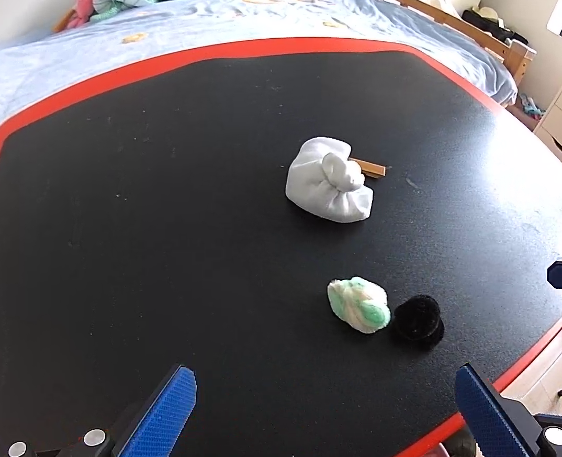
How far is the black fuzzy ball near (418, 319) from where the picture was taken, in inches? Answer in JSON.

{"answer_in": 6.2}

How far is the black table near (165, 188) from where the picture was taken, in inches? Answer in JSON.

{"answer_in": 9.1}

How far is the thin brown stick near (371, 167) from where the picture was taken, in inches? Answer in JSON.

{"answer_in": 9.8}

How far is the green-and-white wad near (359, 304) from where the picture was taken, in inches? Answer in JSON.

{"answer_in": 6.3}

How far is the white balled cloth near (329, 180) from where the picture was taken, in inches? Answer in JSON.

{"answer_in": 7.6}

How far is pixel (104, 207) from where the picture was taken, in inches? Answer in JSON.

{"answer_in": 8.6}

